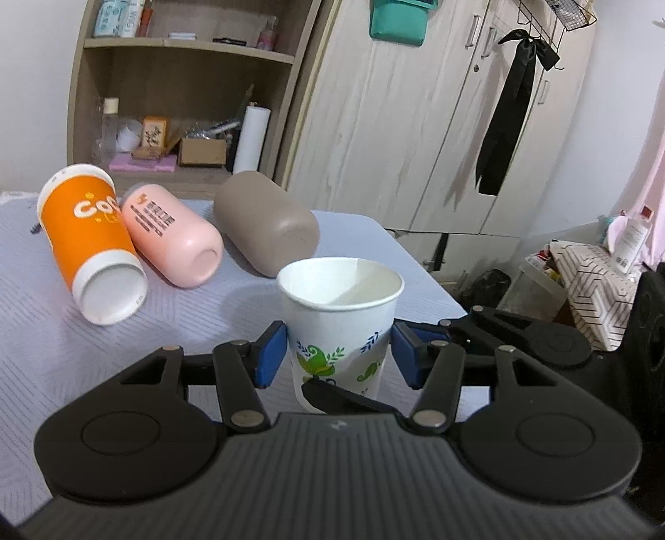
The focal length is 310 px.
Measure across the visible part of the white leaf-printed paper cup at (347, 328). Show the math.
True size ≈ 4.8 cm
Edge pixels: (289, 339), (393, 321)
Size in pixels = √((393 - 289)² + (339 - 321)²) = 106 px
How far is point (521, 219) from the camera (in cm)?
115.5
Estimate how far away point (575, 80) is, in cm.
81.9
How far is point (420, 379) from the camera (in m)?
0.104
